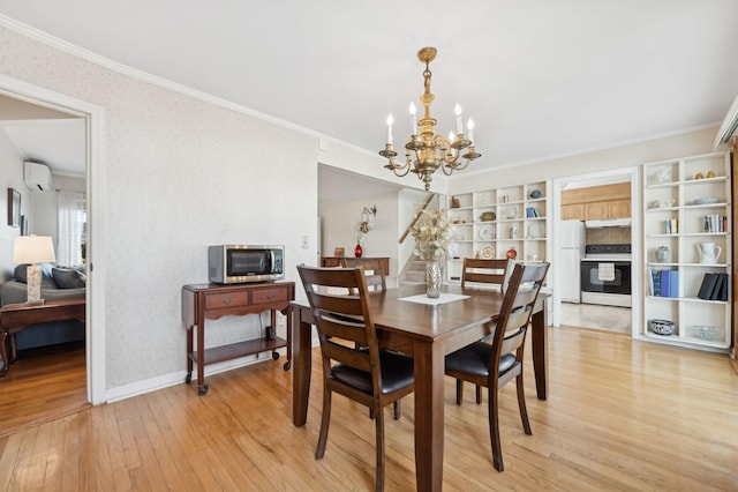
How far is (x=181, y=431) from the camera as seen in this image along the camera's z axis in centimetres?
183

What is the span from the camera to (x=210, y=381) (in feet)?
8.28

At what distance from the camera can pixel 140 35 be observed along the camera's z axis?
193cm

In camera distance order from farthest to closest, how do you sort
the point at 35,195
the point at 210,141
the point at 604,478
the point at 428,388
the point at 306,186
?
the point at 35,195 > the point at 306,186 > the point at 210,141 > the point at 604,478 > the point at 428,388

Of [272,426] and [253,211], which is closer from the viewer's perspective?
[272,426]

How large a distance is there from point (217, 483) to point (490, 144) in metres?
4.06

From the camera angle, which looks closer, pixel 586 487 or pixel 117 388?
pixel 586 487

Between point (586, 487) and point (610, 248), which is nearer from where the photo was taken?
point (586, 487)

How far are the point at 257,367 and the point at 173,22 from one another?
8.42 feet

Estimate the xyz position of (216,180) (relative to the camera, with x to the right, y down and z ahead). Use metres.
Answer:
(-1.31, -0.56, 2.70)

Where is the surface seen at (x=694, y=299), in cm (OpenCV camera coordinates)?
(346, 57, 335)

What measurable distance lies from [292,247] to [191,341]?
1.22 meters

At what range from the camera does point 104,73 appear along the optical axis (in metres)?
2.17

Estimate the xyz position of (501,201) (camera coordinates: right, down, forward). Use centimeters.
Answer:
(207, -70, 494)

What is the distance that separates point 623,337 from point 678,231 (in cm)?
135

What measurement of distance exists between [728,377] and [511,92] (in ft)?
9.65

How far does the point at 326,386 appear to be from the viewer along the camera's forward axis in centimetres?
159

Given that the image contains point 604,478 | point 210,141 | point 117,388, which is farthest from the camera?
point 210,141

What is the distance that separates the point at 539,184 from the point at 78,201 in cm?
734

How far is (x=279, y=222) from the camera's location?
3.15 meters

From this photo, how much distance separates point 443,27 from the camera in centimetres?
184

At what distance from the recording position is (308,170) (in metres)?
3.38

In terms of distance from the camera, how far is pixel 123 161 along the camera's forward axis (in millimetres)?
2248
